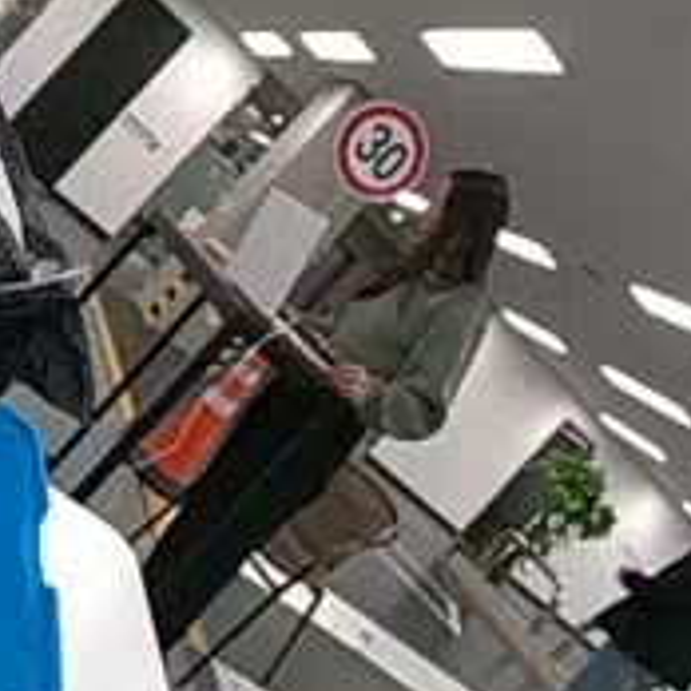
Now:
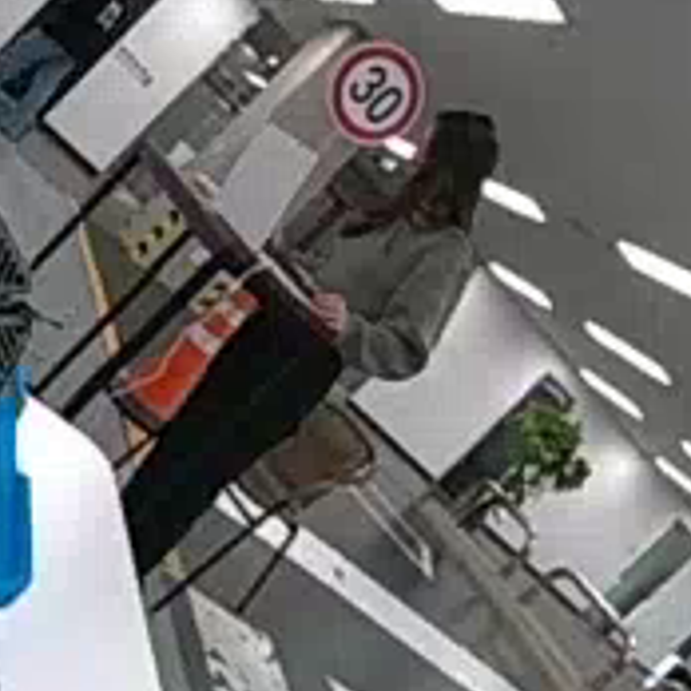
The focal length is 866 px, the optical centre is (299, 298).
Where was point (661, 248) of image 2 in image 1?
[675, 291]
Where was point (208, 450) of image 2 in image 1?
[230, 518]
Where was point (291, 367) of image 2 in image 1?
[311, 428]
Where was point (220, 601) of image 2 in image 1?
[246, 672]
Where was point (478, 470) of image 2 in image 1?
[501, 521]
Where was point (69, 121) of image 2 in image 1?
[79, 188]
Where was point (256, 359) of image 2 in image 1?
[275, 423]
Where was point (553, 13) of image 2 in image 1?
[552, 64]
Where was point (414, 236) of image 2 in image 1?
[429, 294]
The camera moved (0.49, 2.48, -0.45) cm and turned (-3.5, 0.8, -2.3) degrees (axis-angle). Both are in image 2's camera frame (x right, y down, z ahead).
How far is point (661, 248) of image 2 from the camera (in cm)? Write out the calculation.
Same point in image 1: (675, 291)
Lens distortion: small
Corrected for the turn = (675, 291) rotated by (3.5, -0.8, 2.3) degrees = (662, 253)
Disparity in y = 253 - 248 = 5 px, too small to triangulate
Depth by eye: about 542.1 cm
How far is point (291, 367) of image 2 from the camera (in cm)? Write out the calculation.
Same point in image 1: (311, 428)
Lens distortion: small
Corrected for the turn = (311, 428) rotated by (3.5, -0.8, 2.3) degrees = (295, 374)
Disparity in y = 374 - 367 = 7 px, too small to triangulate
Depth by eye: about 198.4 cm
